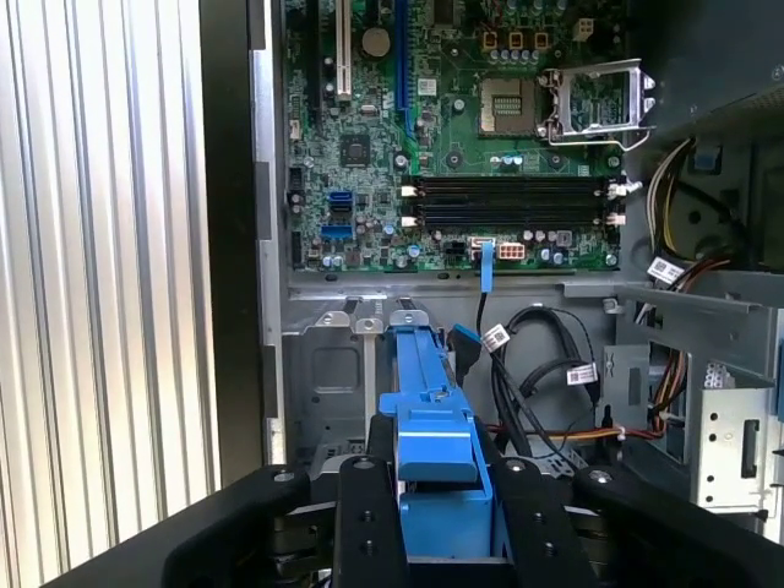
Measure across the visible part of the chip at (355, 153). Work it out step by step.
True size ≈ 2.2 cm
Edges: (355, 135), (355, 165)
Size in the image = 165 - 135 = 30 px
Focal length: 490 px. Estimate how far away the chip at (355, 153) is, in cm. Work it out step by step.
Distance from the camera = focal length · true size / size in the image = 490 · 2.2 / 30 = 35.9 cm
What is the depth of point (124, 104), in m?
0.35
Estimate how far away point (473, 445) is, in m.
0.12
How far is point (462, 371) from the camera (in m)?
0.30
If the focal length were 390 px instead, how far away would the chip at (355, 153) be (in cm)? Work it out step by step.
Distance from the camera = focal length · true size / size in the image = 390 · 2.2 / 30 = 28.6 cm
